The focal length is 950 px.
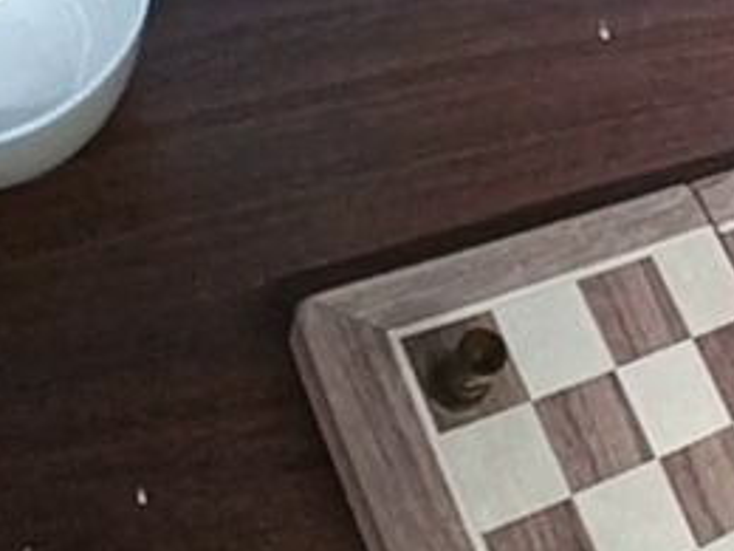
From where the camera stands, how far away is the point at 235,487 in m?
0.279

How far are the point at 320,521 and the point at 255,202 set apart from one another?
10.8cm

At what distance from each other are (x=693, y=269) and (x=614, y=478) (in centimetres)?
7.8

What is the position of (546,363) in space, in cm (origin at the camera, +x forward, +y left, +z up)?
(28.2, -5.4, -2.7)

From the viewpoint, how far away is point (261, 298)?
0.304 m

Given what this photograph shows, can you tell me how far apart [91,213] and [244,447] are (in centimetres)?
9.3

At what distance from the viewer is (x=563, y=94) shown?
35.5 centimetres

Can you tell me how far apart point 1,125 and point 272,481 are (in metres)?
0.148

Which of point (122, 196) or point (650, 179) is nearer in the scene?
point (122, 196)

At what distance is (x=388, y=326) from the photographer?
27.9 centimetres

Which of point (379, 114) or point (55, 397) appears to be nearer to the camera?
point (55, 397)

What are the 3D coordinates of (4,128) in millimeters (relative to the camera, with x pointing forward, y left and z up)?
(304, 123, 48)

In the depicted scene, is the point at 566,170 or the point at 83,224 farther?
the point at 566,170

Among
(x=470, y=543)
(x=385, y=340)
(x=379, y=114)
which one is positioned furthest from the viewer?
(x=379, y=114)

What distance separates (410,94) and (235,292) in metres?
0.101

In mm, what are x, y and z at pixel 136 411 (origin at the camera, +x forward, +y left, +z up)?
(284, 70, -42)

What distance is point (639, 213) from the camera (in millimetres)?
307

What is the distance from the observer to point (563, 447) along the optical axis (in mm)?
272

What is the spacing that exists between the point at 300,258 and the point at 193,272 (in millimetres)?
35

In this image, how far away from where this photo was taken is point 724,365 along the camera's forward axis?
289mm

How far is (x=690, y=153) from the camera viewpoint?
1.156 ft

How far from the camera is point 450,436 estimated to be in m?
0.269

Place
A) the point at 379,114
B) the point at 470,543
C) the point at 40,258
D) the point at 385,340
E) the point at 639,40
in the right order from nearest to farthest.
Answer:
1. the point at 470,543
2. the point at 385,340
3. the point at 40,258
4. the point at 379,114
5. the point at 639,40
